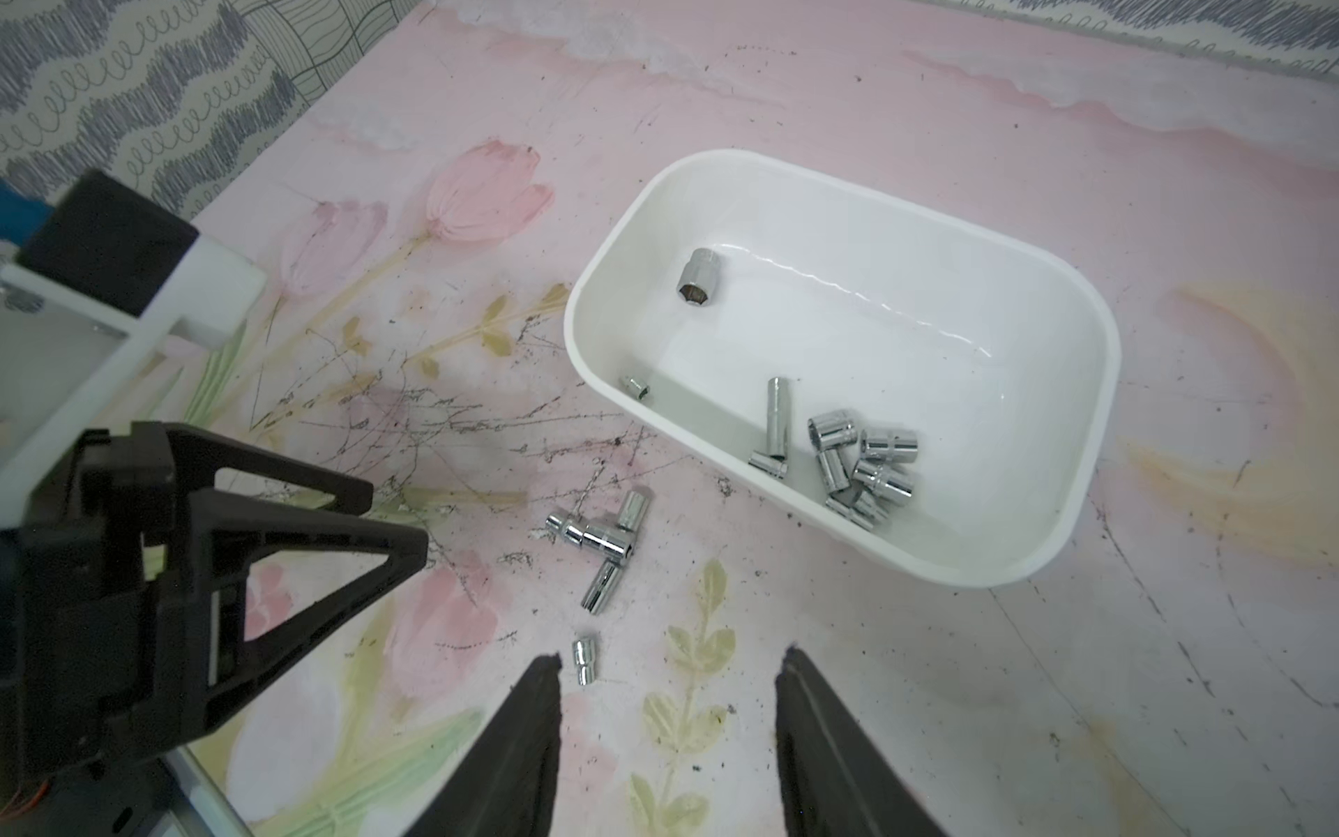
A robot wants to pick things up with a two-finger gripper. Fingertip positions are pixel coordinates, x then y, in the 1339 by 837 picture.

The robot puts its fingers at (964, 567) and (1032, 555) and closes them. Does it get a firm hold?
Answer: No

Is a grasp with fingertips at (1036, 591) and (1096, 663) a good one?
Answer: No

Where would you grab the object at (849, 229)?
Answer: [[721, 513], [749, 459]]

